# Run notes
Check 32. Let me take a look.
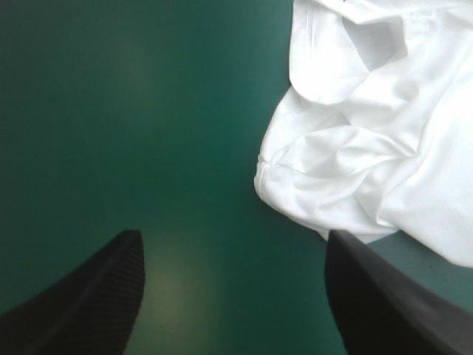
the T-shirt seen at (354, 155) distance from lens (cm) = 30.2
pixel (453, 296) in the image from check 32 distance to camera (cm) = 27.8
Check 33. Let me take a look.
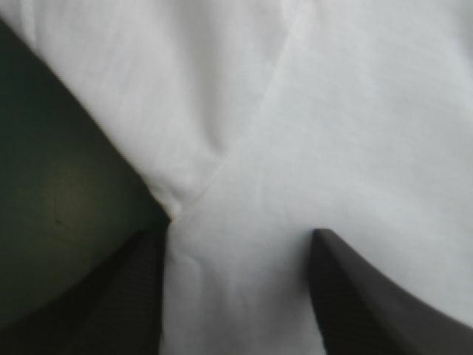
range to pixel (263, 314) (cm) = 11.9
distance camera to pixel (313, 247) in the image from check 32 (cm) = 30.1
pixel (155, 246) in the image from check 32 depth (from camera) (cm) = 33.2
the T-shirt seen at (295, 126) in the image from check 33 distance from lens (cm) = 11.8
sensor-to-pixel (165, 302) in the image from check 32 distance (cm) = 32.4
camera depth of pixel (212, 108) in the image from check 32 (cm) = 33.4
